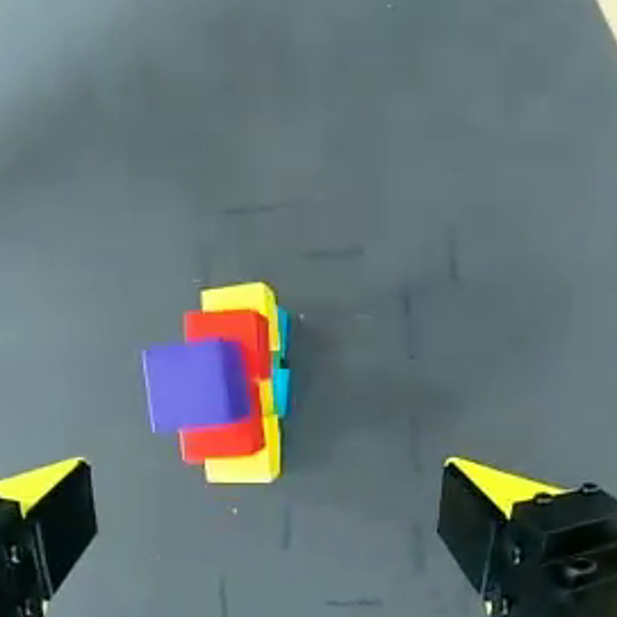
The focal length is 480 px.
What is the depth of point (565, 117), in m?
0.30
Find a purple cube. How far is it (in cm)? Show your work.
Pixel: (194, 381)
Endpoints: (145, 391), (247, 376)
Size in the image = √((247 − 145)² + (391 − 376)²) = 103 px
Physical size ≈ 3.5 cm
Depth = focal length × physical size ÷ size in the image = 480 × 3.5 ÷ 103 = 16.3 cm
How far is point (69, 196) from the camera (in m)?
0.36
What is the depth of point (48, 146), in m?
0.37
